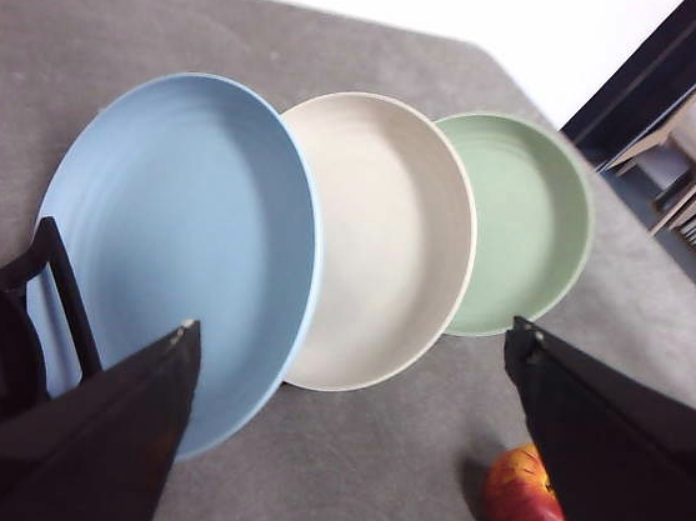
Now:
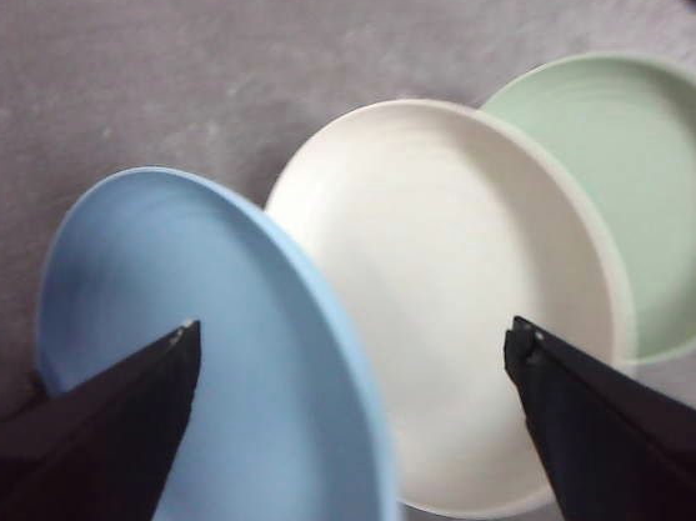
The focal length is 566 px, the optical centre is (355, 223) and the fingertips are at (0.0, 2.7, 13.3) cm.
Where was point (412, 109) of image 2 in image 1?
[360, 103]
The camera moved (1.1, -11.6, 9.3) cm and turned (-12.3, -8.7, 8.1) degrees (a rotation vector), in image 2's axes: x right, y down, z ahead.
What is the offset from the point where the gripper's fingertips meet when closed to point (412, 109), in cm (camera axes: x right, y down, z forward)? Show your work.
Same point in image 1: (360, 103)
Lens distortion: small
With the camera's turn undone = (360, 103) rotated by (12.3, 8.7, -8.1) degrees = (423, -40)
Parallax in y = -40 - 109 = -149 px
Pixels from centre = -40 - 223 = -263 px
Depth = (focal length * move down - pixels from centre * move ahead) / parallax = (566 * (-11.6) - (-263) * 9.3) / (-149) = (-6565.6 - (-2445.9)) / (-149) = -4119.7 / (-149) = 27.6 cm
Right of the camera = (x - centre x) * depth / focal length = (412 - 355) * 27.6 / 566 = 2.8 cm
Down from the camera = (y - centre y) * depth / focal length = (109 - 223) * 27.6 / 566 = -5.6 cm
From the fingertips = (right, down, depth) - fingertips = (2.8, -5.6, 27.6) - (0.0, 2.7, 13.3) = (2.8, -8.3, 14.3) cm
Is that point where the fingertips would close? no
